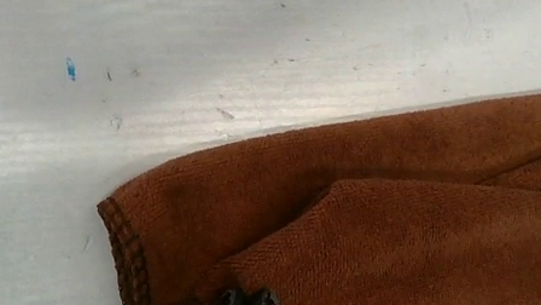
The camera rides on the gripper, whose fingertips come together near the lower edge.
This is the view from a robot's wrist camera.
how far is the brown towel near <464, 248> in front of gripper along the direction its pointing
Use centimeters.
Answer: 2.3 centimeters.
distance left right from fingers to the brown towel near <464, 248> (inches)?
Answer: Right by 3.0 inches.
